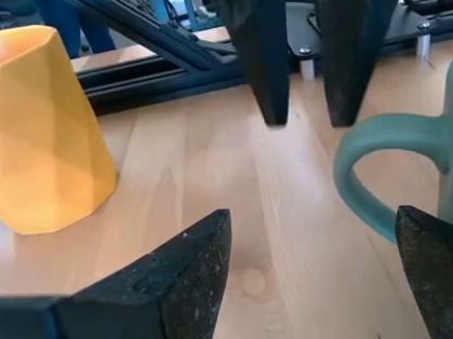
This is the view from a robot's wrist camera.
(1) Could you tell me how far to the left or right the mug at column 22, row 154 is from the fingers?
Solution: Measured left/right from the fingertips, the mug at column 22, row 154 sits 140 mm left.
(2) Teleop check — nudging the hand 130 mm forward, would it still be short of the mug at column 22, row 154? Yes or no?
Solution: no
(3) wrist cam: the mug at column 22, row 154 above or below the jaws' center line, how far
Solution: In the gripper frame, the vertical correction needed to align with the mug at column 22, row 154 is 1 mm up.
